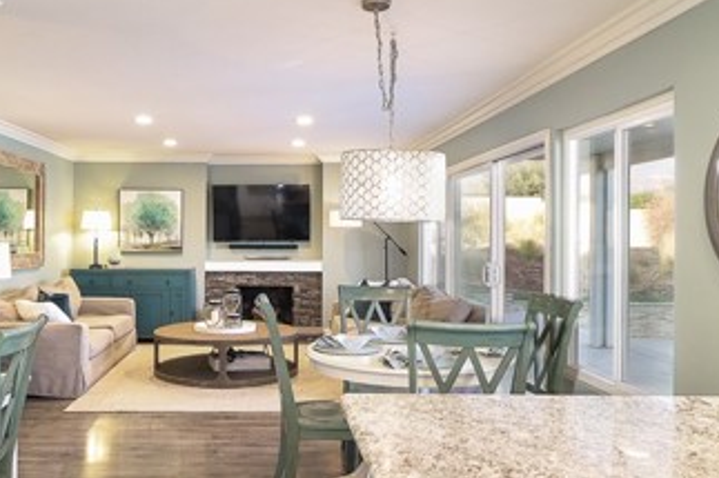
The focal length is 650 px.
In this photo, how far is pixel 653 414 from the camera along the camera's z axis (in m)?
1.74

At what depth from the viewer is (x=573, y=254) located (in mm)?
4296

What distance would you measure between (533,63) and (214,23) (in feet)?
6.77

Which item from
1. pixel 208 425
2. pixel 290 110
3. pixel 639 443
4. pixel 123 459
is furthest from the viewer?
pixel 290 110

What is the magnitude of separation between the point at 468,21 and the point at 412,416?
251 cm

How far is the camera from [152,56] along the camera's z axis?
12.9 ft

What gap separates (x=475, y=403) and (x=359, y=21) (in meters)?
2.30

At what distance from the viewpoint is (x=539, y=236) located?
189 inches

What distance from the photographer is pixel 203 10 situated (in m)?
3.18

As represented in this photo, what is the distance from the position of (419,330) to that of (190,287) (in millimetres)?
6021

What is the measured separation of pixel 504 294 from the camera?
17.7ft

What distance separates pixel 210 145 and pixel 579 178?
4.62 meters

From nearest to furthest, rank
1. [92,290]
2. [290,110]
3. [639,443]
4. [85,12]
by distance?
1. [639,443]
2. [85,12]
3. [290,110]
4. [92,290]

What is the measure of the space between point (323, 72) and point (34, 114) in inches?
116

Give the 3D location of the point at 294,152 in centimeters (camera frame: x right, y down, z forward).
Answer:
(-87, -109, 837)

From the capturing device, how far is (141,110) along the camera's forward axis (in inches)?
217

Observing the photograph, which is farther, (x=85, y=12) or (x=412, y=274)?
(x=412, y=274)

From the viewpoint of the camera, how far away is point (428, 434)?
4.72 ft

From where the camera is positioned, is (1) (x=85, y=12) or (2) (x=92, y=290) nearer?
(1) (x=85, y=12)

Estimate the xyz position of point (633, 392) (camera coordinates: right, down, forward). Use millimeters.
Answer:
(1369, 797, 3521)

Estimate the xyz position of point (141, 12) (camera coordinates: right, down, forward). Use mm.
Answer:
(-1093, -1120, 3174)

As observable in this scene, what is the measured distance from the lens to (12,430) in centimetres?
222

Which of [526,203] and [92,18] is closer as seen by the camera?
[92,18]
